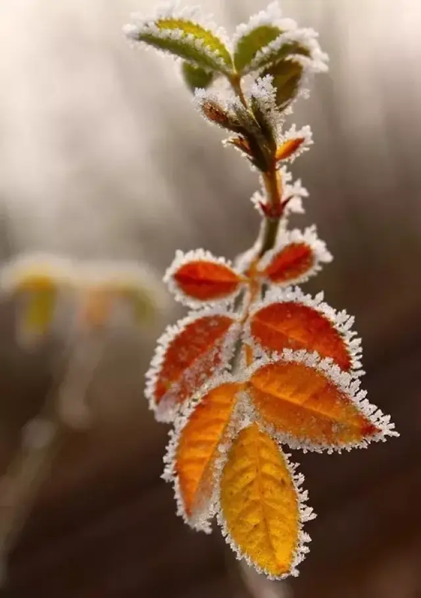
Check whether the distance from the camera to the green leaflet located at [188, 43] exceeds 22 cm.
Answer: No.
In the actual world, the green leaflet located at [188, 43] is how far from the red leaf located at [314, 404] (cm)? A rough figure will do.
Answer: Somewhere around 6 cm.
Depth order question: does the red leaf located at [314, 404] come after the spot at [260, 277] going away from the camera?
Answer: No.
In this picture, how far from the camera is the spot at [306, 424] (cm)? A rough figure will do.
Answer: About 13 cm.
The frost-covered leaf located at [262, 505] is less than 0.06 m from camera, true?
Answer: No.
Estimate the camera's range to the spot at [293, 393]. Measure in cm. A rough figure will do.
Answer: 13 cm, roughly.
